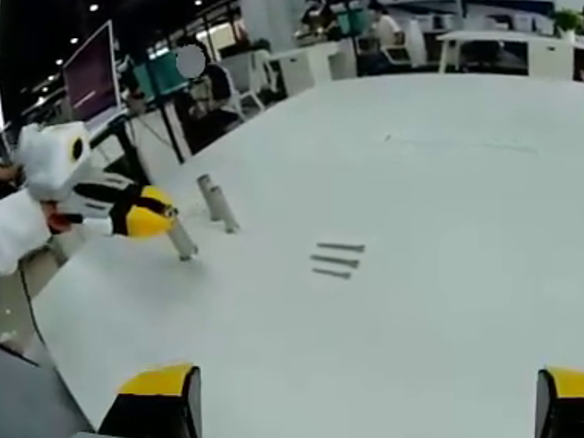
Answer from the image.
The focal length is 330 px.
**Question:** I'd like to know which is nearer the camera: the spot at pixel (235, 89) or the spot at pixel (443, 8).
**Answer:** The spot at pixel (235, 89).

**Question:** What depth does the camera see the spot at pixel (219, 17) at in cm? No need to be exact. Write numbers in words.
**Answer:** Four hundred ninety-eight centimetres.

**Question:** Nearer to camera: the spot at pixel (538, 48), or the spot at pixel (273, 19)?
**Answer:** The spot at pixel (538, 48).

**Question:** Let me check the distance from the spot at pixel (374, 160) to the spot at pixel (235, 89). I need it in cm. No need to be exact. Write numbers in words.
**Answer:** Two hundred thirty-five centimetres.

